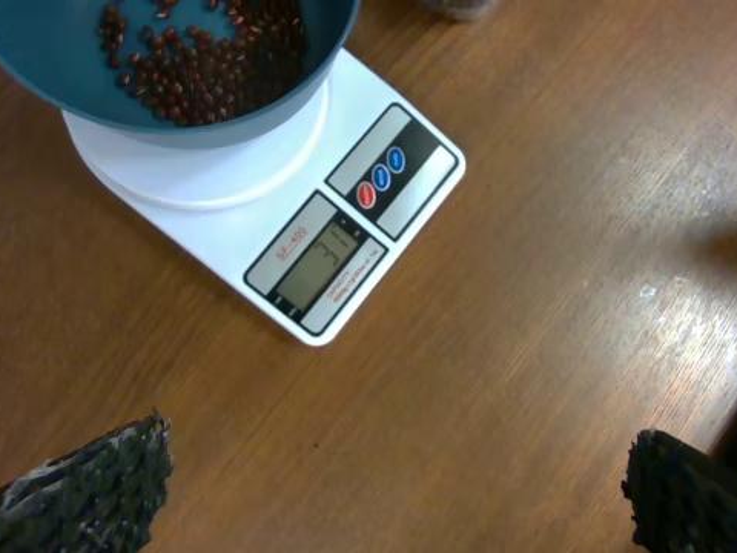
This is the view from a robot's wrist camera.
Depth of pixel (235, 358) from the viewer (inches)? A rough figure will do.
12in.
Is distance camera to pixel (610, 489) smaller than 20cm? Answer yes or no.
No.
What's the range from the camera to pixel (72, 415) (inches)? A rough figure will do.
12in.
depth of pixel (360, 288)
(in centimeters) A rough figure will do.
30cm.
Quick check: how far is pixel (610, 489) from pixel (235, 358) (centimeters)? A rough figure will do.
25cm.
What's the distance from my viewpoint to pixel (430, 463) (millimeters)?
304mm.
